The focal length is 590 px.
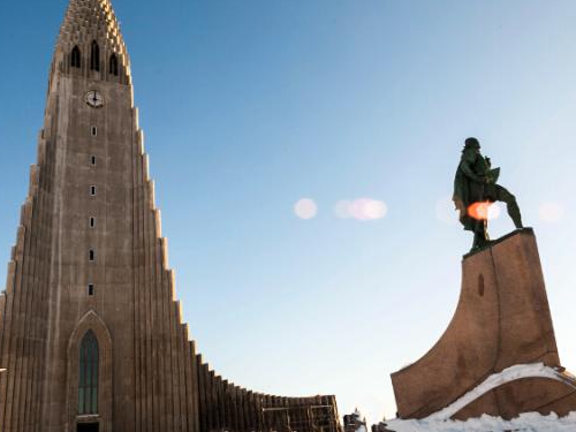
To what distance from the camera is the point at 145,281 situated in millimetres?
31477

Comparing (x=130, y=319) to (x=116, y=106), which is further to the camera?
(x=116, y=106)

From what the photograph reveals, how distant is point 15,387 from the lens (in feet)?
86.6

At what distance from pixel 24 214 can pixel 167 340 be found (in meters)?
9.75

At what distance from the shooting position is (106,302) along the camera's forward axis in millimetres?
30352

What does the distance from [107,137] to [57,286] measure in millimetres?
9796

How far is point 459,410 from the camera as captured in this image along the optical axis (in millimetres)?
13755

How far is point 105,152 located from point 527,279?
87.0ft

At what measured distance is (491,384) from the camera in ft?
44.2

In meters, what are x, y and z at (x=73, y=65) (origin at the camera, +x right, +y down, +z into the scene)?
(-13.23, -9.29, 36.03)

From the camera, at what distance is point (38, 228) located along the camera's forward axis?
30.0m

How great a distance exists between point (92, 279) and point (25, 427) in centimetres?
777

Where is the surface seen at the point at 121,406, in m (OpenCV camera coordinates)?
(-8.11, 9.24, 28.56)

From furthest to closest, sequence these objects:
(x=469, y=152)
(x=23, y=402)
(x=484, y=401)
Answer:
1. (x=23, y=402)
2. (x=469, y=152)
3. (x=484, y=401)

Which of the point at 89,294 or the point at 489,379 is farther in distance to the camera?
the point at 89,294

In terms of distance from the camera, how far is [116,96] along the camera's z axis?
36518mm

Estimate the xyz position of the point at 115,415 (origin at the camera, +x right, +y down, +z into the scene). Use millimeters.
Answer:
(-8309, 9601, 28282)

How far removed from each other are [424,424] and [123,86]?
2993cm

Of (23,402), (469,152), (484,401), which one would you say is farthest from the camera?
(23,402)

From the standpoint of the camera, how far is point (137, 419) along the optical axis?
28.4m

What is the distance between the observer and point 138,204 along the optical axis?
33.6 meters

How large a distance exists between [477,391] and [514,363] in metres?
1.03

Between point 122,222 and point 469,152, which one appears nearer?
point 469,152
